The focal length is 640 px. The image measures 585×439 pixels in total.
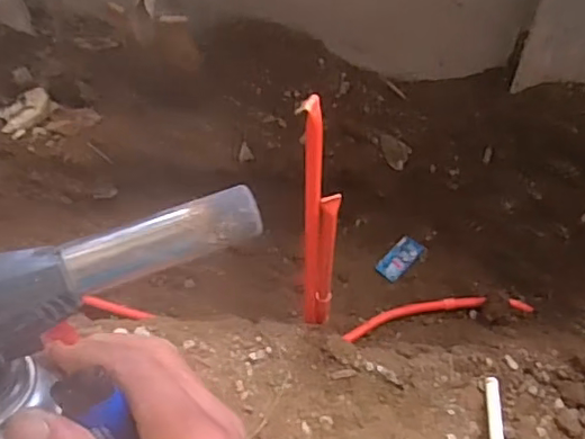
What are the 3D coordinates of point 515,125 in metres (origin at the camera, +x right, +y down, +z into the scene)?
(0.498, -0.210, 1.394)

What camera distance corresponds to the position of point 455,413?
3.374ft

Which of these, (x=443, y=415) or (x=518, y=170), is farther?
(x=518, y=170)

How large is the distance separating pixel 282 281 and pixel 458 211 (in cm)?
43.2

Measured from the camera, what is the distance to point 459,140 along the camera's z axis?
1.452 metres

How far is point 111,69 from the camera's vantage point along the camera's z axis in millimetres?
1574

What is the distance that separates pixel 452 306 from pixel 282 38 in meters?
0.740

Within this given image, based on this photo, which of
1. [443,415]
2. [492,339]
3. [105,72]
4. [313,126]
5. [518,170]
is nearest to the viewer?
[313,126]

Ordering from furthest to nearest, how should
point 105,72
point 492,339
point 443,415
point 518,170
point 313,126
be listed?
point 105,72 > point 518,170 > point 492,339 > point 443,415 > point 313,126

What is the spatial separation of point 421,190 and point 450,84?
256 millimetres

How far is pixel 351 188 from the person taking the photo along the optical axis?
1498 mm

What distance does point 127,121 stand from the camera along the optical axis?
4.909ft

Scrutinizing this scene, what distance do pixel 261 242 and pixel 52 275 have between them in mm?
1222

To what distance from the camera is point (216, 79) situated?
1.488 meters

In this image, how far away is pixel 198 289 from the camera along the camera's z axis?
1.432 m

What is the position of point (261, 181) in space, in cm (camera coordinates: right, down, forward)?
(-7.1, -8.6, 146.3)

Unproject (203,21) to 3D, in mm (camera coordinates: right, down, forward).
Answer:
(-210, -465, 1509)

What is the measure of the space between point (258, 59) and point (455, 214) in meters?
0.587

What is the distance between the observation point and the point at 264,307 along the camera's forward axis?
1422mm

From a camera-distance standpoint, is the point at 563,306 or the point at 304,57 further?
the point at 304,57

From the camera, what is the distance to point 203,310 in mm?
1430

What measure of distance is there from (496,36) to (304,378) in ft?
2.793

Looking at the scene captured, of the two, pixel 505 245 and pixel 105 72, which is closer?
pixel 505 245
